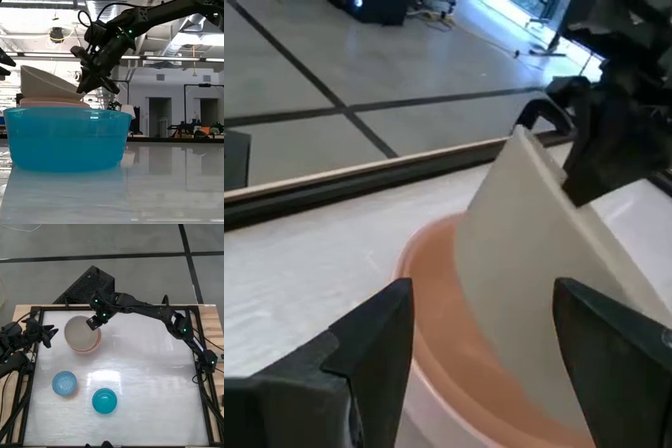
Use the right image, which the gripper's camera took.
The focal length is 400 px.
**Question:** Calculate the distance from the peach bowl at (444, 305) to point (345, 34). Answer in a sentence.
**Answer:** As the crow flies, the peach bowl at (444, 305) to point (345, 34) is 325.0 centimeters.

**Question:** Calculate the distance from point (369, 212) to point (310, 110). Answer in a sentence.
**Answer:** As the crow flies, point (369, 212) to point (310, 110) is 188.1 centimeters.

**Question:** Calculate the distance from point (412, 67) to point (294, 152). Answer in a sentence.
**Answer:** As the crow flies, point (412, 67) to point (294, 152) is 159.3 centimeters.

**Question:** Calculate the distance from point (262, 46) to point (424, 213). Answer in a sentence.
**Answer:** As the crow flies, point (262, 46) to point (424, 213) is 252.5 centimeters.

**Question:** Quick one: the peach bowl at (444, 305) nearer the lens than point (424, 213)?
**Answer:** yes

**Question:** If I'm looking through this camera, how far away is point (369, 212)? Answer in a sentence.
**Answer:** Point (369, 212) sits 38.5 centimeters from the camera.

